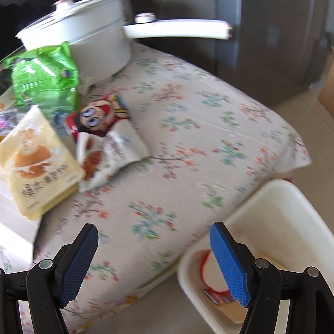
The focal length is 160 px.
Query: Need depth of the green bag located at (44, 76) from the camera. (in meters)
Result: 0.233 m.
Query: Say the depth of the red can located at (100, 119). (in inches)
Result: 8.9 in.
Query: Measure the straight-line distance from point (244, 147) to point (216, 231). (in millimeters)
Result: 168 mm.
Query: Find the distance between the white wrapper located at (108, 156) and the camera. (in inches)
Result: 8.6 in.
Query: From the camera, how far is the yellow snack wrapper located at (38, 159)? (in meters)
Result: 0.182 m.
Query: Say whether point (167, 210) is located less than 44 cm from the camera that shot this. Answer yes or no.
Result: Yes.
